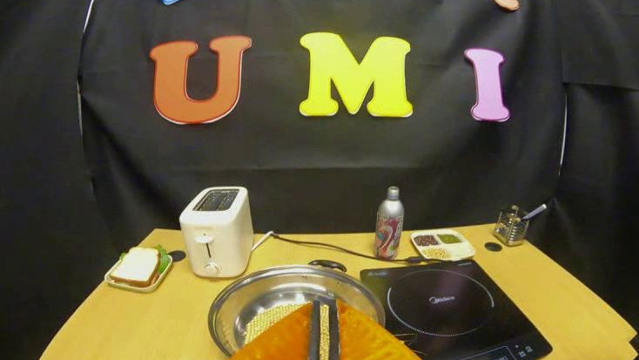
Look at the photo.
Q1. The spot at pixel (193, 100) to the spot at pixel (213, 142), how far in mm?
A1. Approx. 155 millimeters

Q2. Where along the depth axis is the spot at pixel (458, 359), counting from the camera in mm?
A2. Approx. 267 millimeters

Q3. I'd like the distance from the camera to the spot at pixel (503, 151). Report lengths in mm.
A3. Approx. 814 millimeters

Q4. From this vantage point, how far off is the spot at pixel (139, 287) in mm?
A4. Approx. 439 millimeters

